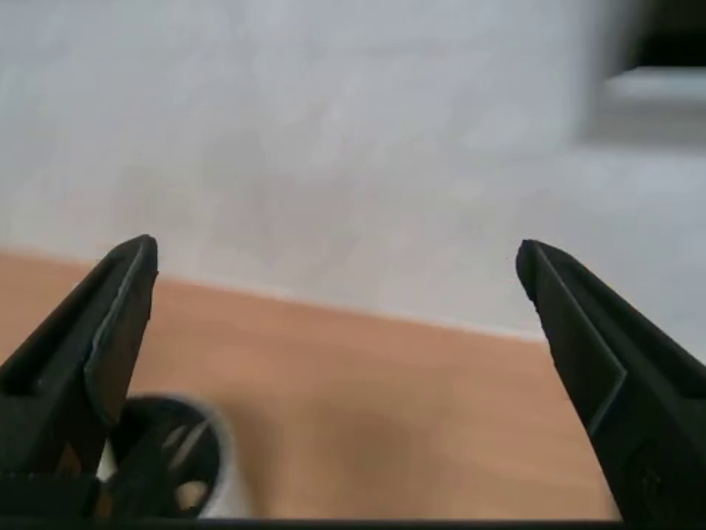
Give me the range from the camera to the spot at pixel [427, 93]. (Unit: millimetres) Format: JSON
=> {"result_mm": 600}
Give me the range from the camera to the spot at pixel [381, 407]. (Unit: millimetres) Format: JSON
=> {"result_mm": 634}
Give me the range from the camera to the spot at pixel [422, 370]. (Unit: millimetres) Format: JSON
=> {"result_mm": 688}
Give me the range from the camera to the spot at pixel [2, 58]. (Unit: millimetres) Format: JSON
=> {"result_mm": 735}
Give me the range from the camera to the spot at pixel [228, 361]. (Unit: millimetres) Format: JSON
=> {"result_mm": 713}
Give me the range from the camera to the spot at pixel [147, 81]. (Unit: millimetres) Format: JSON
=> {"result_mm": 687}
